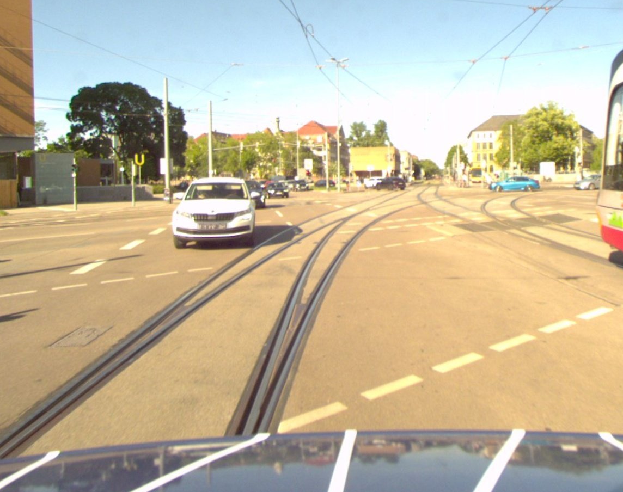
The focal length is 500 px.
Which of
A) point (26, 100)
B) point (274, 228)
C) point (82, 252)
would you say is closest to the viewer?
point (82, 252)

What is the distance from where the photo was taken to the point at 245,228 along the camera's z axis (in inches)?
450

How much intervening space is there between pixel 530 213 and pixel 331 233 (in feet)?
31.3

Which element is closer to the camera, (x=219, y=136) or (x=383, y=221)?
(x=383, y=221)

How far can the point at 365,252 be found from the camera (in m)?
11.3

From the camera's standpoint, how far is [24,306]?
7.66 m

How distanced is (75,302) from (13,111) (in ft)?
212

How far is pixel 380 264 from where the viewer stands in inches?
382

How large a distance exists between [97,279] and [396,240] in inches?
282

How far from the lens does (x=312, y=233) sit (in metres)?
15.2

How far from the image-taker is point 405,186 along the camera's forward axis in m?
55.9

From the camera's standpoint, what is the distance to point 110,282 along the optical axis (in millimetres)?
9093

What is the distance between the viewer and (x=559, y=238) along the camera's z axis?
12270mm

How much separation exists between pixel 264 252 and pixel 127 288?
384 centimetres

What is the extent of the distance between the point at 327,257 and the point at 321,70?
354 inches

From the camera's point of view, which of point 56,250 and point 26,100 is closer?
point 56,250

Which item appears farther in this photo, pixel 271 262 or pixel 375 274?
pixel 271 262

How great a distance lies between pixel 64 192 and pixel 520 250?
4163 centimetres

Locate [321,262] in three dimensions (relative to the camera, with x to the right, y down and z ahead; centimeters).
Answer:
(25, 29, 1016)

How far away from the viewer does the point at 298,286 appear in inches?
320

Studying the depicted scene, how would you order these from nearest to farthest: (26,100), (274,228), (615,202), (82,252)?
(615,202)
(82,252)
(274,228)
(26,100)

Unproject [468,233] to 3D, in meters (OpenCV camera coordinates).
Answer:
(4.51, -0.39, 13.77)

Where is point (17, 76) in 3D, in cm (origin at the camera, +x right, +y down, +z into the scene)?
(-3527, -2079, 6100)
